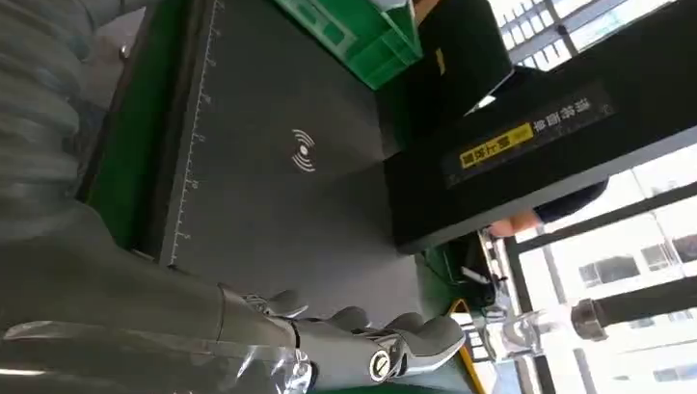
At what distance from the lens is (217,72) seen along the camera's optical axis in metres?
0.440

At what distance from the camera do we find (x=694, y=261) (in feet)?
10.318

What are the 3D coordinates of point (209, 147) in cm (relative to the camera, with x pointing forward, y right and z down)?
(38.7, -12.8, -4.5)

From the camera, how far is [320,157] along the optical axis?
532 mm

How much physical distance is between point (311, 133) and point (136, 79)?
8.33 inches

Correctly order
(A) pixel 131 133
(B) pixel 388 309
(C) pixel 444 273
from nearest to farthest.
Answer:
(A) pixel 131 133, (B) pixel 388 309, (C) pixel 444 273

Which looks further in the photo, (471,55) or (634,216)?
(634,216)

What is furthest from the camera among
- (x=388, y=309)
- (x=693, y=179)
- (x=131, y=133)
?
(x=693, y=179)

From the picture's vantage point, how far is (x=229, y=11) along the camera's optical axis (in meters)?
0.508

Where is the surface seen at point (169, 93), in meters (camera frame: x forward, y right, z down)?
(0.409, -0.174, -0.100)

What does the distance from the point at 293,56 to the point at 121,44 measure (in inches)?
41.51

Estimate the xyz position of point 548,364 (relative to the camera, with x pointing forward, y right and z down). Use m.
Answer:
(3.361, 1.651, 1.390)

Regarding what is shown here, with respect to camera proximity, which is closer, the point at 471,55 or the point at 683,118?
the point at 683,118

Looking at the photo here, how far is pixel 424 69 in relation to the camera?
95.4 centimetres

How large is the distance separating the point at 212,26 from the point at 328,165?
8.13 inches

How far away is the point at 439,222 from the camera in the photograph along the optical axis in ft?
1.814

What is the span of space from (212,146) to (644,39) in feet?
1.554

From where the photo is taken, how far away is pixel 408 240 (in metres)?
0.577

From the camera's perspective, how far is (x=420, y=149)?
629 mm

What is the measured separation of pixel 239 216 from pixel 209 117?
4.03 inches

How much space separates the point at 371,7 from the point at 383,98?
20.4cm

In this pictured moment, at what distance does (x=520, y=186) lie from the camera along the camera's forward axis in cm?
49.0
